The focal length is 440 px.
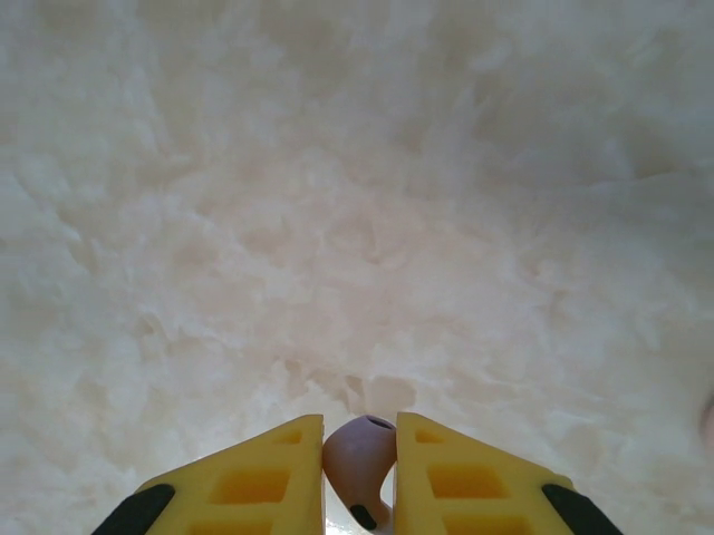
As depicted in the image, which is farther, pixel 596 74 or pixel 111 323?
pixel 111 323

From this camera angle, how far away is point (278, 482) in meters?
0.071

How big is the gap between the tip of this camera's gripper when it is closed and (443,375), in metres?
0.154

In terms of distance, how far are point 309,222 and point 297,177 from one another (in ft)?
0.094

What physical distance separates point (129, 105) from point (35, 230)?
104mm

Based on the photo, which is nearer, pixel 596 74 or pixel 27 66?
pixel 596 74

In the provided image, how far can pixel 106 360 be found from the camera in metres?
0.269

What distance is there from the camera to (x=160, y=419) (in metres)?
0.260

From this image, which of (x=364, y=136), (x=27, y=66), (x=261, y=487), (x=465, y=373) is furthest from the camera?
(x=27, y=66)

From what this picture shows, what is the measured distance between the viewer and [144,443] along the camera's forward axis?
0.260 m

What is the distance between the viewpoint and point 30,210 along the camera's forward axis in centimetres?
28.9

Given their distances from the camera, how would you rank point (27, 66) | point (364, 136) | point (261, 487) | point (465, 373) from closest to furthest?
point (261, 487)
point (465, 373)
point (364, 136)
point (27, 66)

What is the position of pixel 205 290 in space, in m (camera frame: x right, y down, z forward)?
(-0.091, 0.011, 0.264)

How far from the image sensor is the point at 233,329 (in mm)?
259

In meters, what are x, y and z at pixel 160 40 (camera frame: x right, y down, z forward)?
(-0.130, -0.153, 0.287)

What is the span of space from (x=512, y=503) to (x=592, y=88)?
0.829ft

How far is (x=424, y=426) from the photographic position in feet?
0.275

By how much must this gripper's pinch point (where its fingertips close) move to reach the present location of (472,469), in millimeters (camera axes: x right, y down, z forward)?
(18, -3, -23)

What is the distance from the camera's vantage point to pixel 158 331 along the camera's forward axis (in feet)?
0.872

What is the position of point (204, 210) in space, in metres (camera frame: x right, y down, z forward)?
(-0.094, -0.038, 0.270)

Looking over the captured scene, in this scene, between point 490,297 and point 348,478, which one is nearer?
point 348,478

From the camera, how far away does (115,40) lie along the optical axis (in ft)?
0.959

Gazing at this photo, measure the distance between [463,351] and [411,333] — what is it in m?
0.030

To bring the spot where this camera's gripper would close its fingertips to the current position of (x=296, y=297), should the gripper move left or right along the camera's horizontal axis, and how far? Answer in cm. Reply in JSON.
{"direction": "left", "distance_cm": 3.6}

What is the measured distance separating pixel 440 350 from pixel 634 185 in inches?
5.41

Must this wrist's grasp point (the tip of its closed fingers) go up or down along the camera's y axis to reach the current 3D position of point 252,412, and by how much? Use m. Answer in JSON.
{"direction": "down", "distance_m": 0.046}

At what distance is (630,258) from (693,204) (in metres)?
0.043
